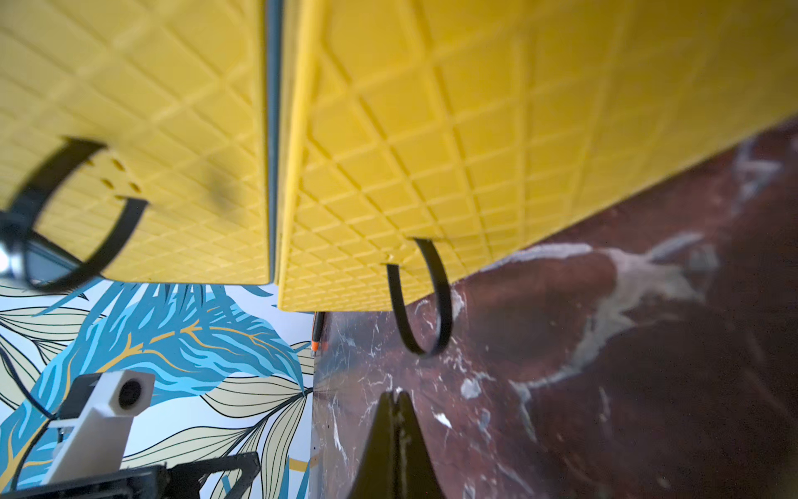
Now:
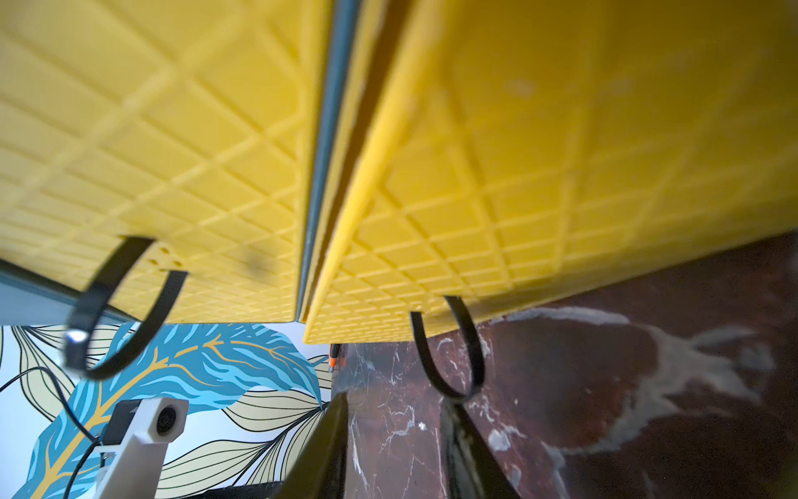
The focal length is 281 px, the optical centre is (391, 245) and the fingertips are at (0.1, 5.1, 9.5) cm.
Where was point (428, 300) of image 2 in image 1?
[400, 246]
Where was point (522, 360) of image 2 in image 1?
[493, 307]
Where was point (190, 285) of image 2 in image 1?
[151, 222]
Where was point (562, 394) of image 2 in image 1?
[529, 331]
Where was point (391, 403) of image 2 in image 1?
[371, 374]
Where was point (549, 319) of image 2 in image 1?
[519, 262]
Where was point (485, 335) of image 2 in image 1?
[459, 289]
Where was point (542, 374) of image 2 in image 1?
[512, 316]
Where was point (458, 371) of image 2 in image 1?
[434, 330]
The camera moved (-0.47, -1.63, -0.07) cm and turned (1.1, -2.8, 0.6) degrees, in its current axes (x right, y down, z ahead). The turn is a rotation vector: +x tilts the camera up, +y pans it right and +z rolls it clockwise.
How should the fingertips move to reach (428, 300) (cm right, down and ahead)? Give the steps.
Match in image 1: (400, 246)
Lens distortion: small, but non-square pixels can throw off triangulation
Depth by eye ~ 9.5 cm
Right of the camera ~ 1.2 cm
Down from the camera ~ 1.7 cm
Offset = (right, down, depth) - fingertips = (1.2, 1.7, 9.5) - (0.1, 5.1, 9.5) = (1.1, -3.4, 0.0) cm
Between the fingers? no
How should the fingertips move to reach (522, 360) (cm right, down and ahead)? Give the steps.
Match in image 1: (493, 307)
Lens distortion: small
Corrected for the turn = (493, 307) rotated by (-1.1, 2.8, -0.6) degrees = (510, 313)
Shift in y = 313 - 360 = -47 px
Pixels from centre = 313 - 245 = 68 px
Depth = (focal length * move down - pixels from centre * move ahead) / shift = (281 * (-1.63) - 68 * (-0.07)) / (-47) = (-458.03 - (-4.76)) / (-47) = -453.27 / (-47) = 9.6 cm
Right of the camera ~ 4.5 cm
Down from the camera ~ 3.7 cm
Offset = (right, down, depth) - fingertips = (4.5, 3.7, 9.6) - (0.1, 5.1, 9.5) = (4.4, -1.4, 0.1) cm
Between the fingers? maybe
